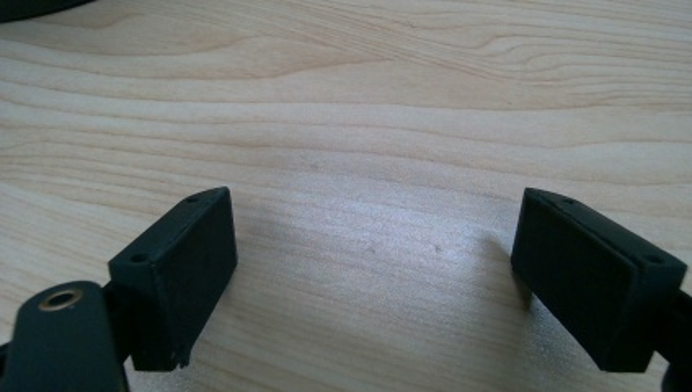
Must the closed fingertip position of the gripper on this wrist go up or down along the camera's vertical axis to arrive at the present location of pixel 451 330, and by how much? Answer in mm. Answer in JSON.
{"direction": "down", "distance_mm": 30}

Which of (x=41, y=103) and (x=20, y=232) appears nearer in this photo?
(x=20, y=232)

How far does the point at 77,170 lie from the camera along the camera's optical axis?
11.6 cm

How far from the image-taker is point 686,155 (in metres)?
0.123

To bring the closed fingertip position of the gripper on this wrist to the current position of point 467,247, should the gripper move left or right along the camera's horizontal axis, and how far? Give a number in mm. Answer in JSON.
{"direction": "right", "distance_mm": 28}

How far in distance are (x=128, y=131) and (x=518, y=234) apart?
129mm

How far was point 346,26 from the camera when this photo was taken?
0.150m

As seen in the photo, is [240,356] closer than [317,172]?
Yes

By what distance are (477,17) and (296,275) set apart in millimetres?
135

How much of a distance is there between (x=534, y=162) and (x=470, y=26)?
0.069m

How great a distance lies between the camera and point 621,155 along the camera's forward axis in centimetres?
12.2

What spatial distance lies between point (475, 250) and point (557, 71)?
88 millimetres

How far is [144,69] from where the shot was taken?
0.137m

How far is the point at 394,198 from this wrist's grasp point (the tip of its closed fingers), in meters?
0.009

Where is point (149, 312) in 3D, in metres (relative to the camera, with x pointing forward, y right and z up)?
(0.062, -0.034, -0.021)

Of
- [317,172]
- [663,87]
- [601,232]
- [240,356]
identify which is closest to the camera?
[601,232]

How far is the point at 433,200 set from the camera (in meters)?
0.113

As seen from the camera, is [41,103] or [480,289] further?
[41,103]

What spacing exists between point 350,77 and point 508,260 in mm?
86

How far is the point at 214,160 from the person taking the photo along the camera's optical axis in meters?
0.118

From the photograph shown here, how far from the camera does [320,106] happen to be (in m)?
0.130

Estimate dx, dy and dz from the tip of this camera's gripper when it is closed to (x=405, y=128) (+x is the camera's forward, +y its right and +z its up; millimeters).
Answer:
(14, 13, 30)

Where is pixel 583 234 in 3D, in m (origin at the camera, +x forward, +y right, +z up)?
(0.069, 0.046, -0.008)

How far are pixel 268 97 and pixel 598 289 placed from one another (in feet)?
0.374

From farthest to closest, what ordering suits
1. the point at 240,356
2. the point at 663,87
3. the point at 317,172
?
the point at 663,87, the point at 317,172, the point at 240,356

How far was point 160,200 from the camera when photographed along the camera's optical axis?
0.112 metres

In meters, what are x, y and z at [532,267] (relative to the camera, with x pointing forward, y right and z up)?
(0.085, 0.045, -0.017)
